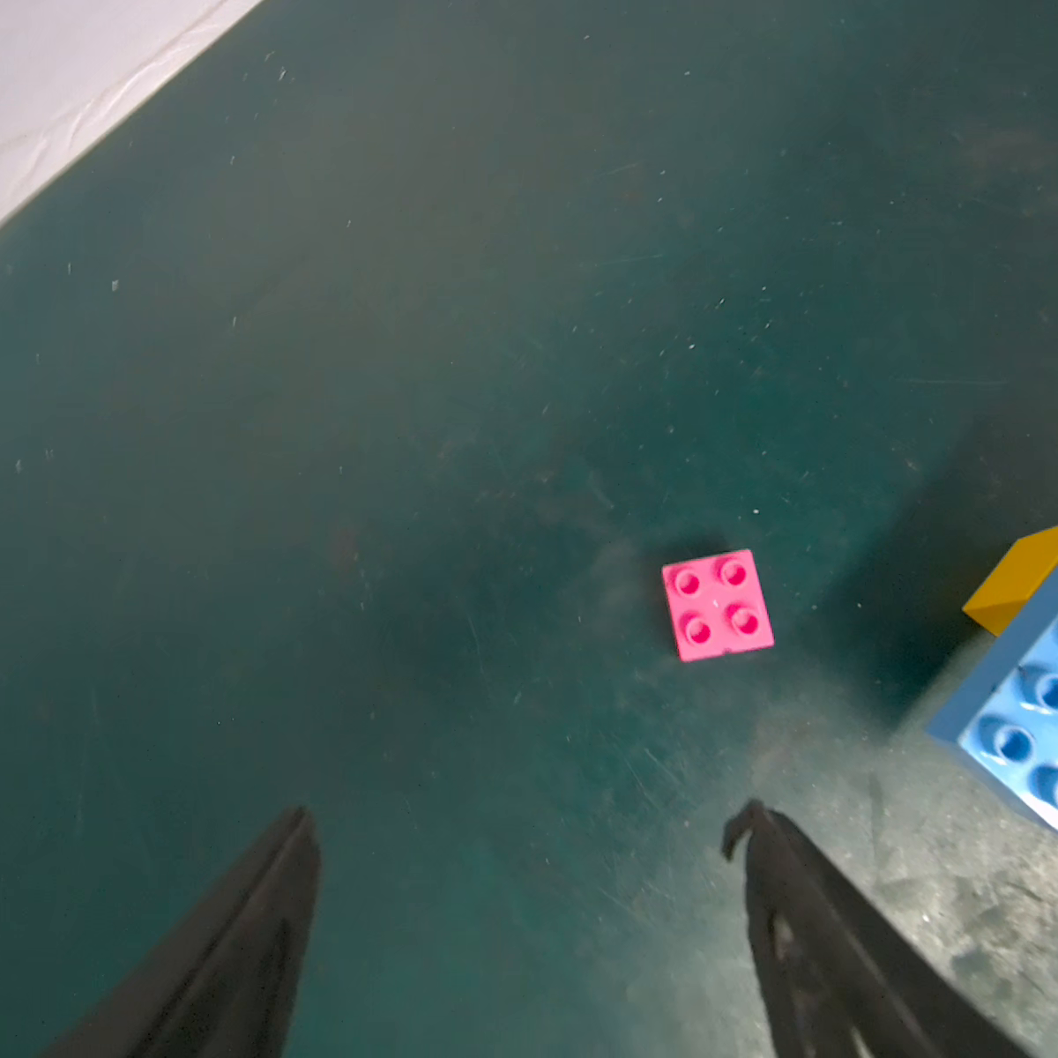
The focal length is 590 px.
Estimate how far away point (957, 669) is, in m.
0.20
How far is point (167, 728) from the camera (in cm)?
25.7
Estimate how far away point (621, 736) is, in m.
0.22
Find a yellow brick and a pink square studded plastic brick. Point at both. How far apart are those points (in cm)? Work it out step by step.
Yellow brick: pixel (1032, 556), depth ≈ 18.3 cm
Pink square studded plastic brick: pixel (715, 600), depth ≈ 20.5 cm
Gap across the image ≈ 9.3 cm
Depth gap = 20.5 − 18.3 = 2.2 cm
Distance = √(gap across the image² + depth gap²) = √(9.3² + 2.2²) = 9.6 cm
